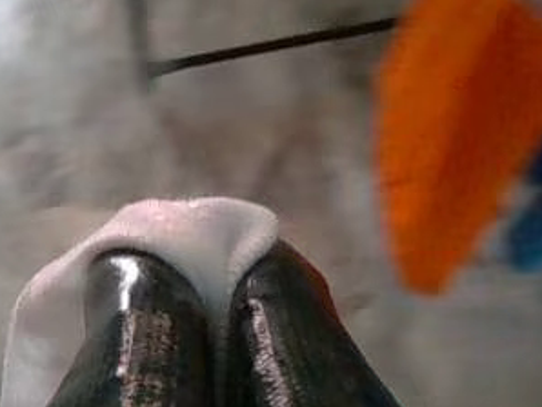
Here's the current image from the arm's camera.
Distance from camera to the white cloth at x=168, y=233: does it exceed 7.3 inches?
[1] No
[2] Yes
[1]
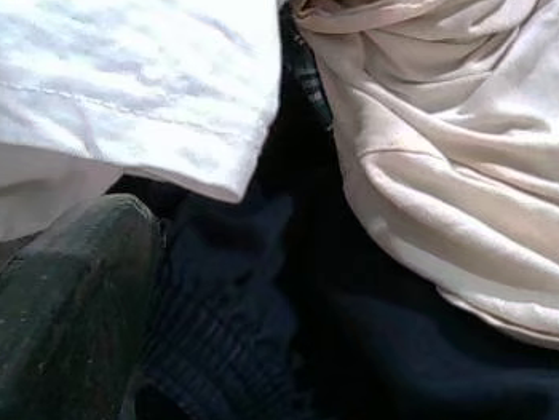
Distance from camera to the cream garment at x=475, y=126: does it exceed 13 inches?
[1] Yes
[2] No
[2]
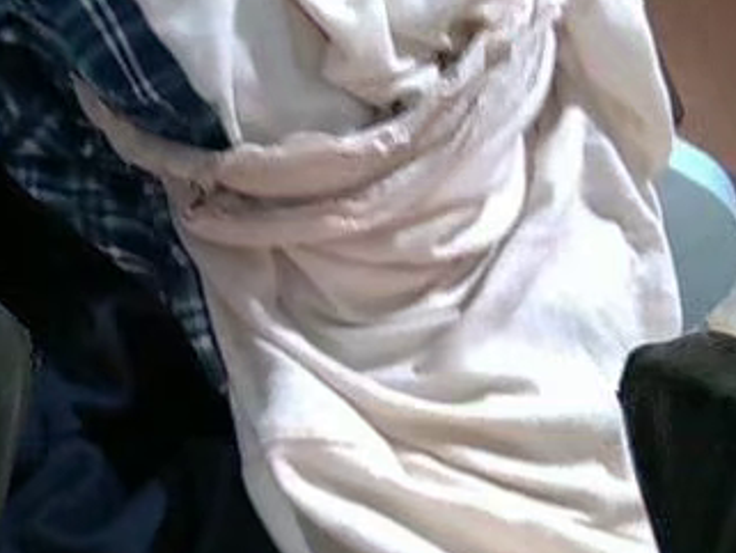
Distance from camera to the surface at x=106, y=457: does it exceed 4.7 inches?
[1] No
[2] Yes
[2]
